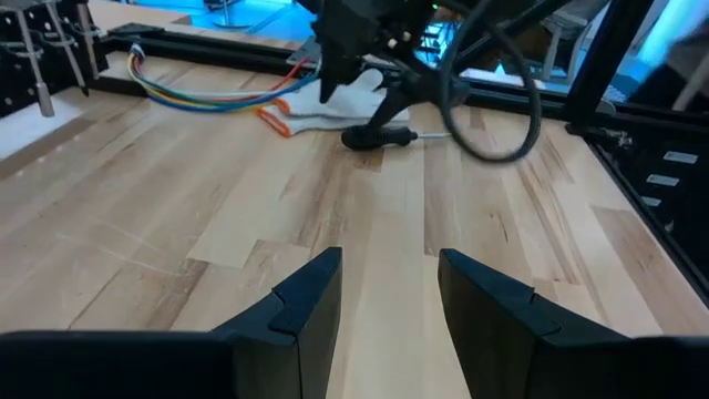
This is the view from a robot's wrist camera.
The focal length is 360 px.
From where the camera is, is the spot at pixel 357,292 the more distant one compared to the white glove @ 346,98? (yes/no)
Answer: no
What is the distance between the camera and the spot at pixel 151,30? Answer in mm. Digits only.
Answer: 599
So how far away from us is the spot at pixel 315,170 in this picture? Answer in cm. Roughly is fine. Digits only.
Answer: 37
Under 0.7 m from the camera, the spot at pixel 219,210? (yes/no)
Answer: yes
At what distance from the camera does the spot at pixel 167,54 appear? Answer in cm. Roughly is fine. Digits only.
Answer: 57
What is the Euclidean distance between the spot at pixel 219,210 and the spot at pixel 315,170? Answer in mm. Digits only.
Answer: 106
